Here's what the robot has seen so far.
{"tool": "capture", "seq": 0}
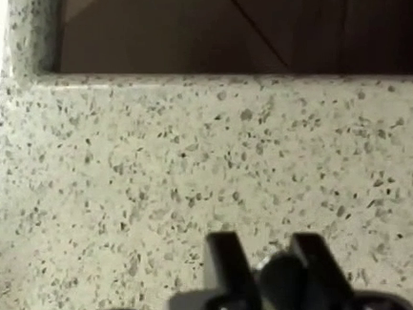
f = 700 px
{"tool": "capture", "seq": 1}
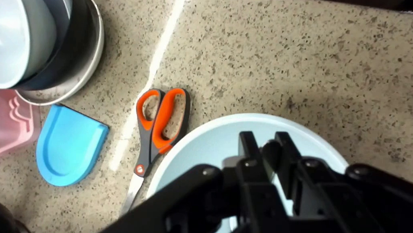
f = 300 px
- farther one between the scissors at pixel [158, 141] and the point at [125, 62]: the point at [125, 62]
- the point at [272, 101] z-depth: 318 millimetres
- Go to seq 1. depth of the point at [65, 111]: 427 millimetres
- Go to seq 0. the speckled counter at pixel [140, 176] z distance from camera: 351 millimetres
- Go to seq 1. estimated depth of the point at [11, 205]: 439 millimetres
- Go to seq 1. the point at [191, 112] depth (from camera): 353 millimetres
